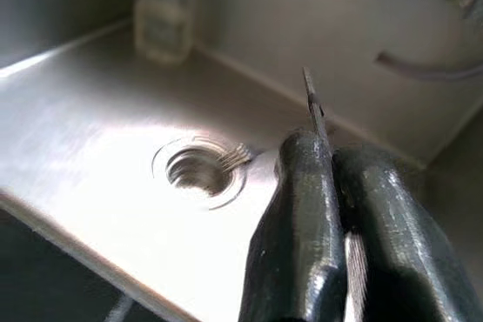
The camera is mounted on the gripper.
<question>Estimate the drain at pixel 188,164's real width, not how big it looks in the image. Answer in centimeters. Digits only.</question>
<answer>10.8</answer>
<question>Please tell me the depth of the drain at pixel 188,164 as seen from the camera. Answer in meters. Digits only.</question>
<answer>0.425</answer>
